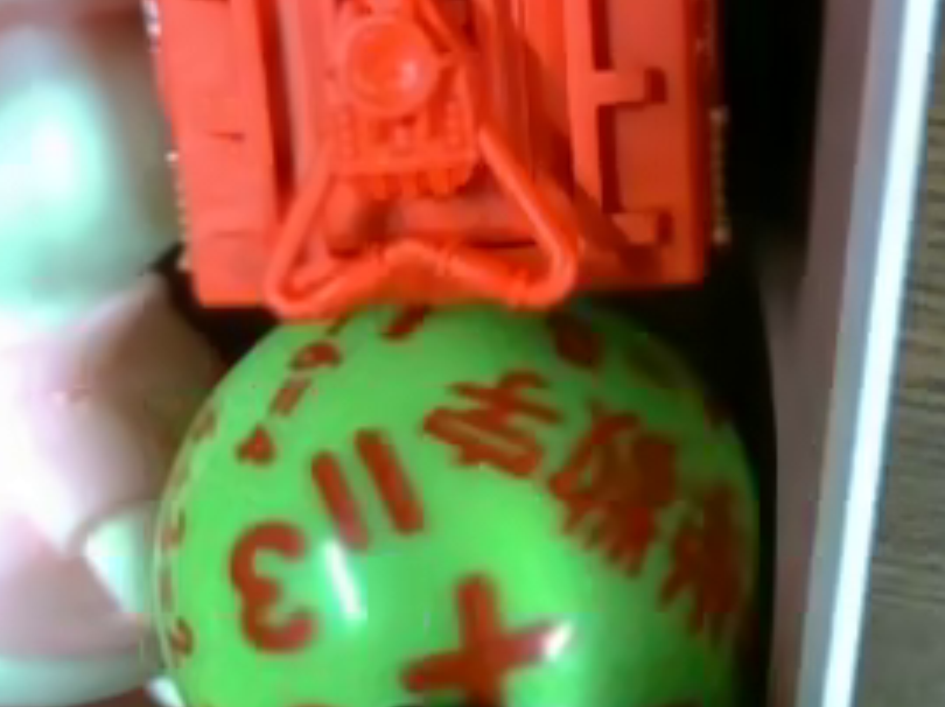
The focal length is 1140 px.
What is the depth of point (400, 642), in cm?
9.8
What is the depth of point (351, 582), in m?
0.099
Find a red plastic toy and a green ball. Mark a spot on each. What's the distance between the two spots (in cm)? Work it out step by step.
Red plastic toy: at (428, 1), depth: about 8.4 cm
Green ball: at (460, 558), depth: about 9.9 cm
Offset across the image: about 4.4 cm
Depth offset = 9.9 - 8.4 = 1.5 cm
Distance = sqrt(offset across the image^2 + depth offset^2) = sqrt(4.4^2 + 1.5^2) = 4.6 cm
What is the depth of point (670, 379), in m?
0.111
